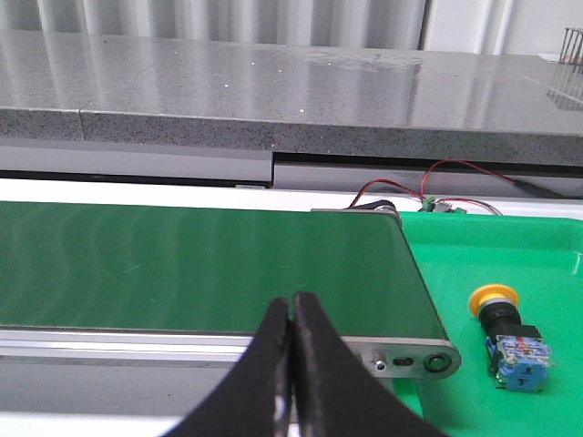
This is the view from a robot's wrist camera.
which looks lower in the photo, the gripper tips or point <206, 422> Point <206, 422>.
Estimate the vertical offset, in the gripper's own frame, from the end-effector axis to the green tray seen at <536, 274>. 14.0 cm down.
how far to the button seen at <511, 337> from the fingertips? Around 25.7 cm.
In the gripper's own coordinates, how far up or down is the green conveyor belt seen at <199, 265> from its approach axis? 7.7 cm down.
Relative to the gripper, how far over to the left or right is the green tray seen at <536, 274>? 23.2 cm to the right.
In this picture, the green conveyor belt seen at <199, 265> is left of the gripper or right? Left.
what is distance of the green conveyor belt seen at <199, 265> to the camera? Around 31.3 cm.
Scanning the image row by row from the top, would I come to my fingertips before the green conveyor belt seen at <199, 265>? No.
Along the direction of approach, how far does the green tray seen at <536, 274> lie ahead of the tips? Around 28.6 cm.
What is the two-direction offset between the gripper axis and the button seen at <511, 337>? 15.1 cm to the right and 12.4 cm down.
